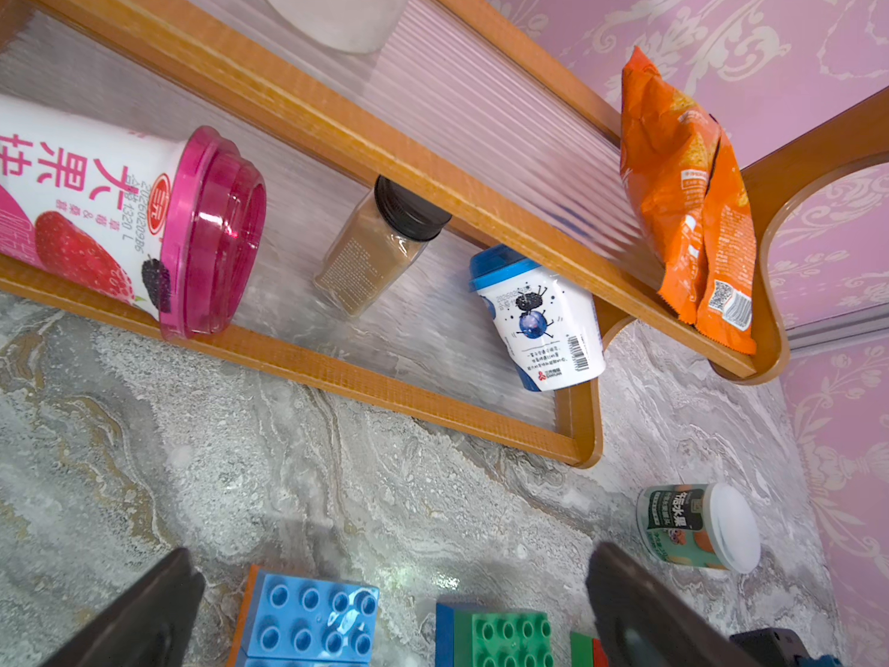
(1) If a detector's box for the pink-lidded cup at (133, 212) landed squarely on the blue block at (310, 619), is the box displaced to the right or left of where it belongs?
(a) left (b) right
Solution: b
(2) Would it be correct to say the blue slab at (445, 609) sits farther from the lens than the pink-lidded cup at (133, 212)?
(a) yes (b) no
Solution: a
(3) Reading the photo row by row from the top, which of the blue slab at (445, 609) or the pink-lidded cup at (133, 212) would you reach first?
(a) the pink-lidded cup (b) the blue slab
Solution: a
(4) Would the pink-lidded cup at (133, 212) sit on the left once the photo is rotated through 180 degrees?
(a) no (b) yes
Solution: a
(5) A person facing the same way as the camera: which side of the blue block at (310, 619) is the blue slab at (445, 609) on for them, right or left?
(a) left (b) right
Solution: b
